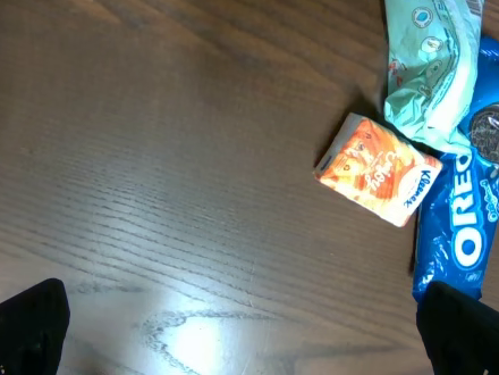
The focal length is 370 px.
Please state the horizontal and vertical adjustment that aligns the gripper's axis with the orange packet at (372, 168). The sideways and vertical offset from the gripper's axis to the orange packet at (372, 168) is 8.9 centimeters to the right and 3.5 centimeters down.
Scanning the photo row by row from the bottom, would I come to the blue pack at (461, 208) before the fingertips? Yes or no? No.
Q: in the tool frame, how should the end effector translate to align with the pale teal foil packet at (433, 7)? About 12.0 centimeters to the right and 6.4 centimeters up.
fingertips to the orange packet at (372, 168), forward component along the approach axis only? 15.2 centimeters forward.
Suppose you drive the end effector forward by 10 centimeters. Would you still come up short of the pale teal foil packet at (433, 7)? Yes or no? Yes
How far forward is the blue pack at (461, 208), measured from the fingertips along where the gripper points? 15.2 centimeters along the approach axis.
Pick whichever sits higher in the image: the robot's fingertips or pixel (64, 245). Pixel (64, 245) is higher in the image.
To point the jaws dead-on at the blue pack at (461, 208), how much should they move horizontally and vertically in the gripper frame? To line the gripper up with the blue pack at (461, 208) in its own frame, it should move 15.7 centimeters to the right and 6.6 centimeters down.
